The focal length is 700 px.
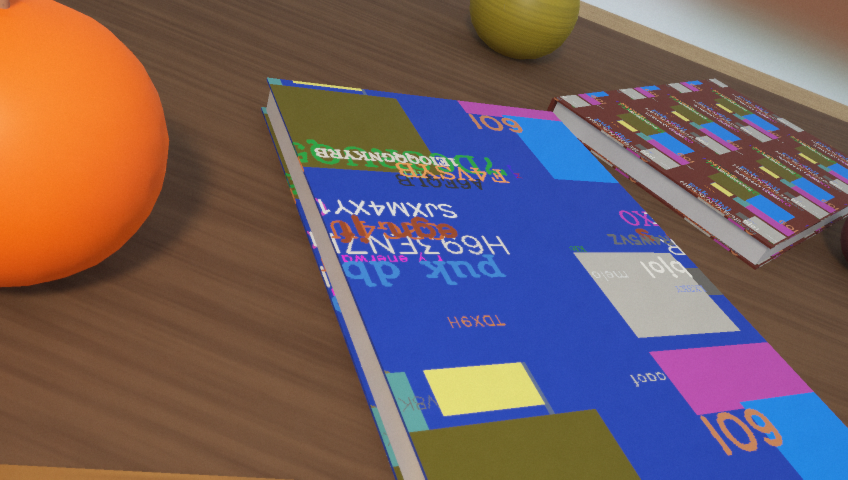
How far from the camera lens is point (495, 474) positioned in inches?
5.85

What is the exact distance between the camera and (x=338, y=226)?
20.2cm

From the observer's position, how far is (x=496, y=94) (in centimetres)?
36.0

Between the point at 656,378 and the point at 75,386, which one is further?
the point at 656,378

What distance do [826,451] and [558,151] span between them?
14.9 cm

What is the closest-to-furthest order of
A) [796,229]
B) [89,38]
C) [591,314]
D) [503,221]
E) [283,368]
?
[89,38]
[283,368]
[591,314]
[503,221]
[796,229]

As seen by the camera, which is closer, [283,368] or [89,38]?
[89,38]

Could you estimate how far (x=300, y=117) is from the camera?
9.69 inches

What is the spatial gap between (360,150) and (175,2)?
15.3 cm

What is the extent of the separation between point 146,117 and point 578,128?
23.4 cm

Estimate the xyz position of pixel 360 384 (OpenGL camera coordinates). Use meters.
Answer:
(-0.016, -0.037, -0.177)

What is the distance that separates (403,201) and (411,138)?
44mm

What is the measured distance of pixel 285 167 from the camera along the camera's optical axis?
0.792 feet

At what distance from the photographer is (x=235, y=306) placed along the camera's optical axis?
7.28 inches

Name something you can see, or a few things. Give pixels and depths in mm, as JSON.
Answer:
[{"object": "book", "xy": [716, 162], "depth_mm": 344}]

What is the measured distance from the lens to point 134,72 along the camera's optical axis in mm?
156

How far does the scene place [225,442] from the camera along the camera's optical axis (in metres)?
0.152

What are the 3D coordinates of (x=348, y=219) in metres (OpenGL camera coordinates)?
(-0.022, 0.006, -0.206)
